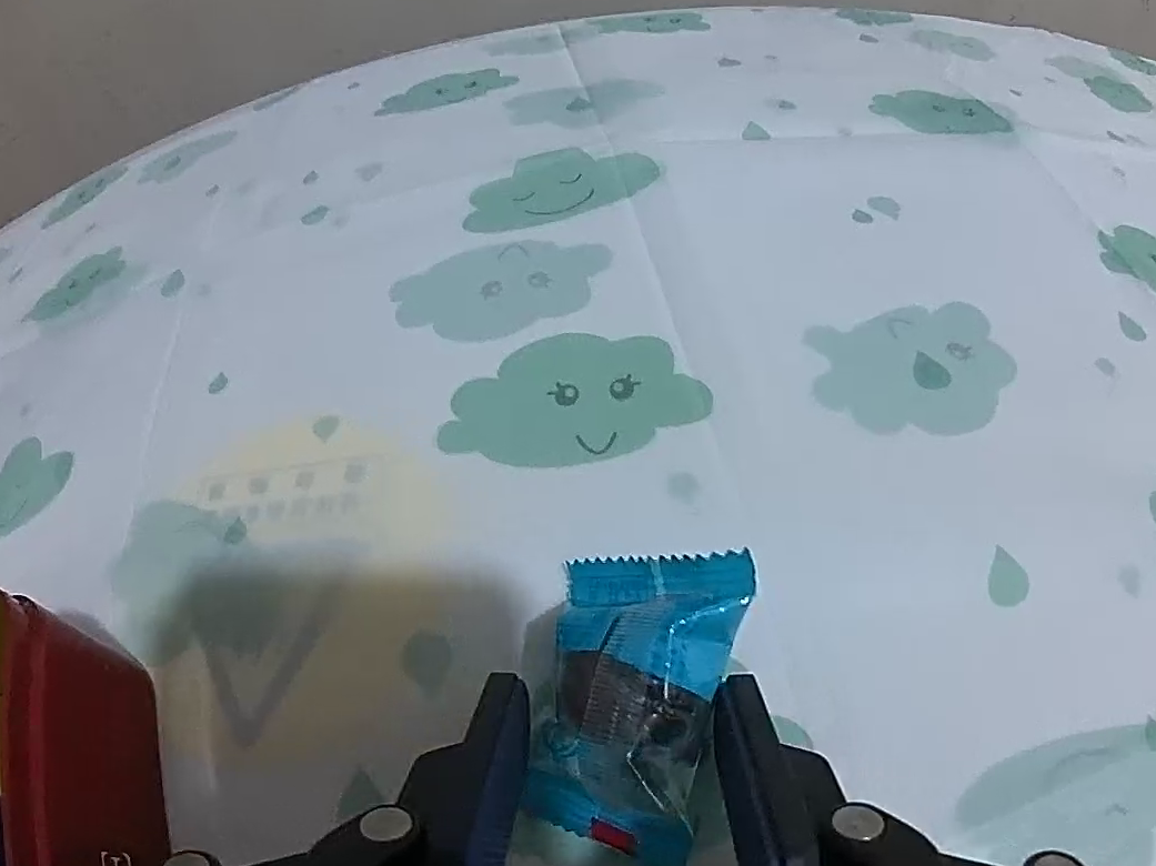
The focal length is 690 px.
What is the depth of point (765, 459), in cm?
16.0
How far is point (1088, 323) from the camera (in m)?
0.18
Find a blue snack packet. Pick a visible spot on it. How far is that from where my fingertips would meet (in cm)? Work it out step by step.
Where the fingertips would meet: at (621, 698), depth ≈ 13.1 cm
Blue snack packet: at (647, 630), depth ≈ 11.4 cm
Ahead = object depth − fingertip depth = 11.4 − 13.1 = -1.7 cm
Right of the fingertips ≈ 0.4 cm
Down from the fingertips ≈ -1.6 cm
Distance = √(ahead² + right² + down²) = √((-1.7)² + 0.4² + (-1.6)²) = 2.4 cm
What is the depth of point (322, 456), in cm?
16.9
